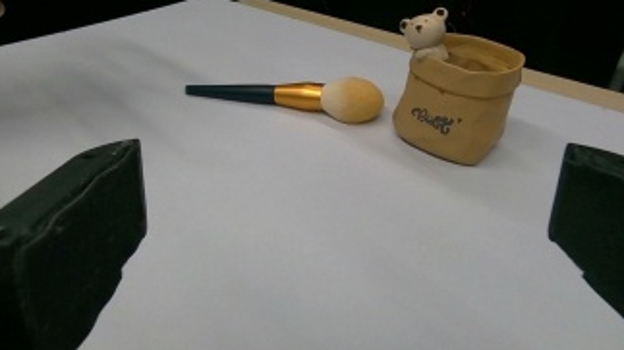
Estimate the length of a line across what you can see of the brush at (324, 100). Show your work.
Actual span ≈ 15.0 cm
Edges: (225, 100), (383, 100)
Span in the image = 383 - 225 = 158 px
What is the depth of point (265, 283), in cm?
22.7
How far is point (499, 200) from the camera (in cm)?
28.0
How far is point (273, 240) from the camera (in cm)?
25.4
